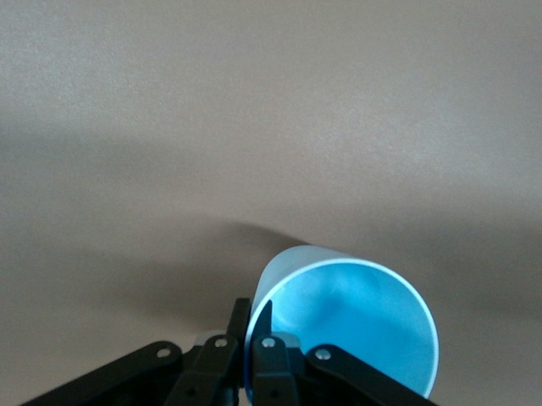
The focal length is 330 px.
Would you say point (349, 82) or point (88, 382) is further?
point (349, 82)

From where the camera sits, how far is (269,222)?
19.5cm

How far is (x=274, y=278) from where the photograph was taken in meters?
0.139

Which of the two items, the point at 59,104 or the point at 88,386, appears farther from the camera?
the point at 59,104

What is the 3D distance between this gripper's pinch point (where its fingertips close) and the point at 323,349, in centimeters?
5.9

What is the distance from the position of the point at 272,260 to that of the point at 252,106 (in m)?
0.089

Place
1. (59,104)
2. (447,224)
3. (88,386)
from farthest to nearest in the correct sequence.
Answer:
(447,224)
(59,104)
(88,386)

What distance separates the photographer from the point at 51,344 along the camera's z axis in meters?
0.195

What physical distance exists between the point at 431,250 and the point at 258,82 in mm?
148

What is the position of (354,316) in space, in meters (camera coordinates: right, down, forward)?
(0.044, 0.060, 0.177)

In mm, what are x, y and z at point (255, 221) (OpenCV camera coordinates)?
(-11, 9, 194)

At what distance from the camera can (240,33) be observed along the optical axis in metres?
0.175

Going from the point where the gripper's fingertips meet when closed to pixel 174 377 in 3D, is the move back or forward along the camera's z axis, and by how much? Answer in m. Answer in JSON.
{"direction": "back", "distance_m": 0.057}

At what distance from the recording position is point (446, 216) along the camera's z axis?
0.671 feet

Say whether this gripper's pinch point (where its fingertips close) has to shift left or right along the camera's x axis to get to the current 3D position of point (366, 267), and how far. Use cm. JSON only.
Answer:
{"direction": "right", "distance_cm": 5.9}

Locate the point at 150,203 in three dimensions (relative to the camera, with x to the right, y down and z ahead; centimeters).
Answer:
(-7.0, -0.2, 18.6)

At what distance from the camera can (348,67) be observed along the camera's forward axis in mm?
184

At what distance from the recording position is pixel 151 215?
0.614 feet

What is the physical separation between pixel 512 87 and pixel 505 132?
0.026 meters

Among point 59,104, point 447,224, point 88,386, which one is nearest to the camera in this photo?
point 88,386

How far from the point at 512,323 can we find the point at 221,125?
0.233 metres

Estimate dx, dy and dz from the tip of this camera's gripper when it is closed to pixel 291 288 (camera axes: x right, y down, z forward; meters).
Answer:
(0.021, -0.012, 0.035)

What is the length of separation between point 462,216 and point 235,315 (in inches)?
6.09

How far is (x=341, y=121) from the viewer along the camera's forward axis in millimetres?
189

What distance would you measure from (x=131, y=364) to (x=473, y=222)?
0.204m

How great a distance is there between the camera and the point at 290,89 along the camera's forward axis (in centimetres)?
18.3

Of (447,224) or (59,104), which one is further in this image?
(447,224)
